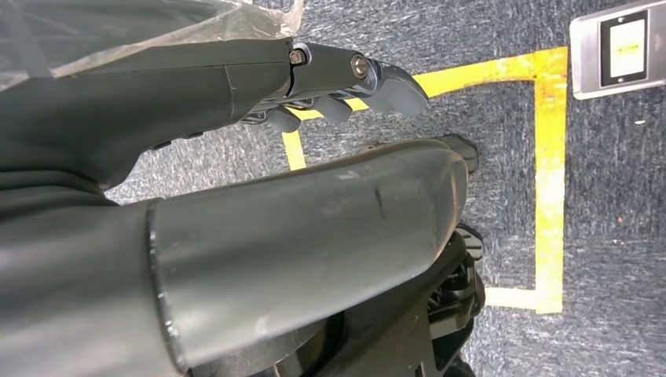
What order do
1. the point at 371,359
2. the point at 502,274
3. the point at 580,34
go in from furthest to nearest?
the point at 502,274 > the point at 580,34 > the point at 371,359

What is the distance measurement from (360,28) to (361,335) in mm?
548

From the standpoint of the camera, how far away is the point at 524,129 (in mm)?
541

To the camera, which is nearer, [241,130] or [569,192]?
[569,192]

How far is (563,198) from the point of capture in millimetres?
553

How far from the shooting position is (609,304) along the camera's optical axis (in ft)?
1.923

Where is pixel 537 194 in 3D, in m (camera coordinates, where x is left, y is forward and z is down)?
(-0.341, 0.567, 0.006)

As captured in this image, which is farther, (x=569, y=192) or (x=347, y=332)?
(x=569, y=192)

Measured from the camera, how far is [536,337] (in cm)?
66.5

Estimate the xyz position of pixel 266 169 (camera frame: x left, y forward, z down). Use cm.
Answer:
(15.5, 79.4, -5.1)

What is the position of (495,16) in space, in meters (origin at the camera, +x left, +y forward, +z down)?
(-0.242, 0.506, -0.262)

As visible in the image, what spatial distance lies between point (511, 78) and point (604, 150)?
17.5 centimetres

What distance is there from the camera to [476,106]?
0.559 metres

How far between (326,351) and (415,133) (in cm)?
50.9

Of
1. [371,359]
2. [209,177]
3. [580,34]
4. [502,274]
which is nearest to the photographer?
[371,359]

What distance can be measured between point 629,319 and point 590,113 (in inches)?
14.59

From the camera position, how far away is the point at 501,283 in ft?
2.141

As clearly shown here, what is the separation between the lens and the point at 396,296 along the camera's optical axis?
0.658 feet

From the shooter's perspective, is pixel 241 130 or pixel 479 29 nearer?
pixel 479 29

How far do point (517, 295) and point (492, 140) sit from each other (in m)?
0.309

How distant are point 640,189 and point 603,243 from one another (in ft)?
0.331

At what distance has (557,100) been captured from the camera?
20.06 inches

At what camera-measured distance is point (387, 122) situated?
637 millimetres
